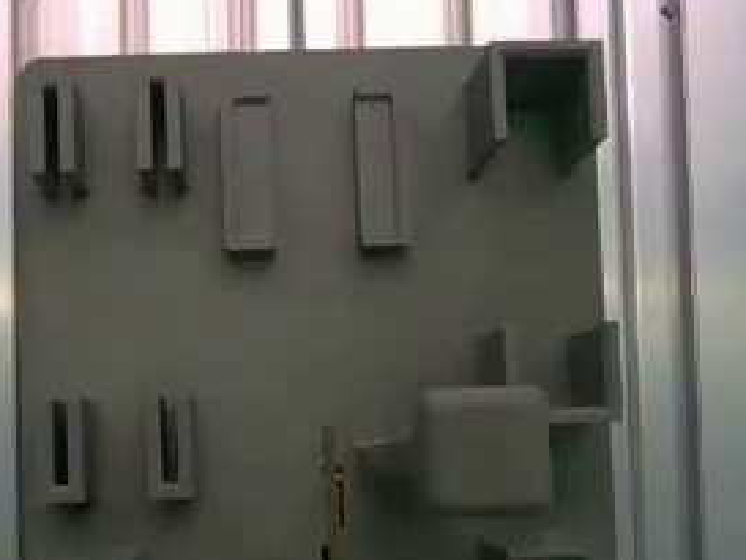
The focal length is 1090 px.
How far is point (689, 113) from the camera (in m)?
0.399
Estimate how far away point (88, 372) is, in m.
0.382
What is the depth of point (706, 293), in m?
0.397
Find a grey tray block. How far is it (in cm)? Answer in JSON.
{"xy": [315, 288], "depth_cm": 38.4}
